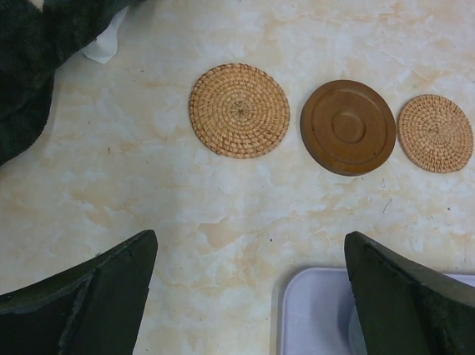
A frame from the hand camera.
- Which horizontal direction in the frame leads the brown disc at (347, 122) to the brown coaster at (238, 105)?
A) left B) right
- A)
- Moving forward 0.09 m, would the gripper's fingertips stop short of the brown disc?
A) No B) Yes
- B)
